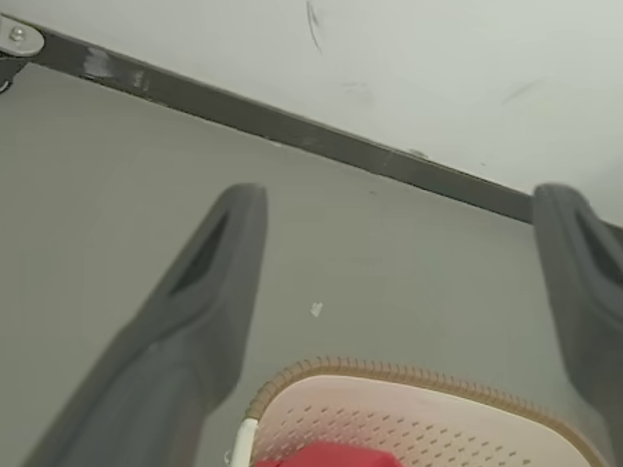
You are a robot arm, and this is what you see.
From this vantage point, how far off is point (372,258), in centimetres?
77.3
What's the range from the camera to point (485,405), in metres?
0.505
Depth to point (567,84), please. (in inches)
29.4
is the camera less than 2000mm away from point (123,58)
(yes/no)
yes
